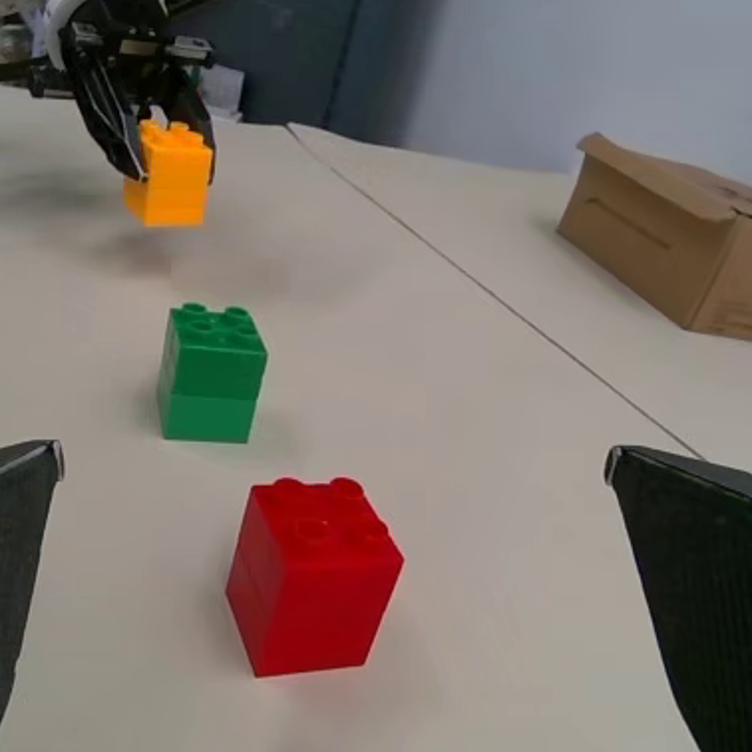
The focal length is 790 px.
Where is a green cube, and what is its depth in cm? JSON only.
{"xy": [215, 357], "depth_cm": 26.5}
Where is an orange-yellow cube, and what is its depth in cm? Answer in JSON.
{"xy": [172, 197], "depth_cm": 36.5}
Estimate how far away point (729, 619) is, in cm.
7.5
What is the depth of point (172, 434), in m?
0.273
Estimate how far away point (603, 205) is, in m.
0.629
